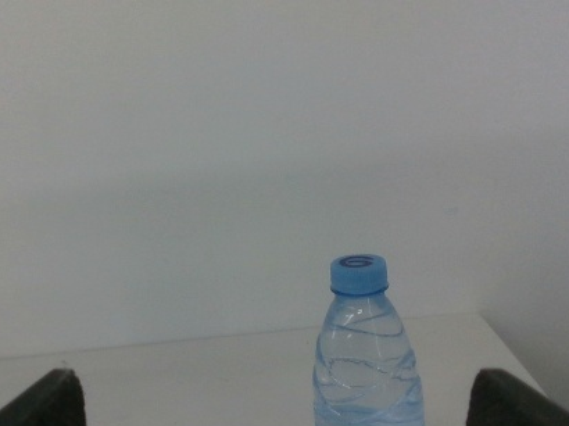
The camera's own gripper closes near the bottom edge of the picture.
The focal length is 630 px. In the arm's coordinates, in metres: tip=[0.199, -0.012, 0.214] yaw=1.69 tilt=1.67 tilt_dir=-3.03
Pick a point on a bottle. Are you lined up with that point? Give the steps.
Bottle: at (368, 382)
Spot straight below the gripper: below the image
Gap right in the image ≈ 0.050 m
Gap up in the image ≈ 0.217 m
Image right, in the arm's axes = (cos(yaw), sin(yaw)) = (cos(1.69), sin(1.69)) = (-0.119, 0.993)
Image up, in the arm's axes = (-sin(yaw), cos(yaw)) = (-0.993, -0.119)
Move = gap right * image right + gap up * image up = 0.050 * (-0.119, 0.993) + 0.217 * (-0.993, -0.119) = (-0.221, 0.024) m
New position = tip + move = (0.199, -0.012) + (-0.221, 0.024) = (-0.022, 0.012) m
Distance to move = sqrt((-0.221)^2 + 0.024^2) = 0.222 m
Lined up (within 0.02 m)? 0.222 >= 0.02, so no
